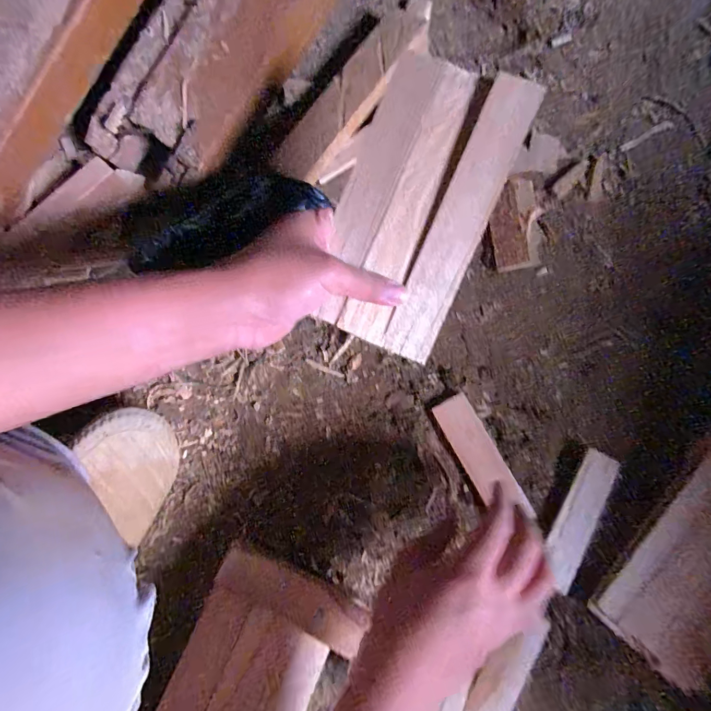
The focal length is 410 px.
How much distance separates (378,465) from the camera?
0.409m

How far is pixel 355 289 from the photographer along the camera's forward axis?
0.955ft

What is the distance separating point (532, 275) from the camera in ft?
1.460

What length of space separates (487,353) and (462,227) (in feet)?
0.557

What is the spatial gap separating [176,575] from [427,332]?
31.9 cm

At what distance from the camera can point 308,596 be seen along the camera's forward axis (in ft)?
1.213

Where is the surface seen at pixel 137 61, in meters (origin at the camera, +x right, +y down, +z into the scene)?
(-0.223, -0.300, 0.417)

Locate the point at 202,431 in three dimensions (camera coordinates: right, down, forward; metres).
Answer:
(-0.155, 0.077, 0.411)

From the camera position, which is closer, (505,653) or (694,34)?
(505,653)

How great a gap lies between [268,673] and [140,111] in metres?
0.539

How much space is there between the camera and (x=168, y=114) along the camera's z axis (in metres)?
0.407

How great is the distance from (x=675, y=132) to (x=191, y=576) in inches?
28.12

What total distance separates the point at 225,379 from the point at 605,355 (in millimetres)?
402

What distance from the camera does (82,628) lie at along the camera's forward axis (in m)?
0.194

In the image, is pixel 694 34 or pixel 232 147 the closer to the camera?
pixel 232 147

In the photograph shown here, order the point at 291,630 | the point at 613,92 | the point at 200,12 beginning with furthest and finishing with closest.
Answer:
1. the point at 613,92
2. the point at 200,12
3. the point at 291,630

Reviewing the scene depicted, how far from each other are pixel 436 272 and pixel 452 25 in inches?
15.66

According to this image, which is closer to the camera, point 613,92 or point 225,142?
point 225,142

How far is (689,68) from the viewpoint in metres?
0.494

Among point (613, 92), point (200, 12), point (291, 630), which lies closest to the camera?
point (291, 630)

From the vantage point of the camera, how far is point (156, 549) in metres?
0.385

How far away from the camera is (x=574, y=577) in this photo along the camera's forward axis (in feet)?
1.240

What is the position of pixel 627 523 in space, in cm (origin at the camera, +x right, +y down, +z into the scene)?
(25.9, 16.0, 38.7)
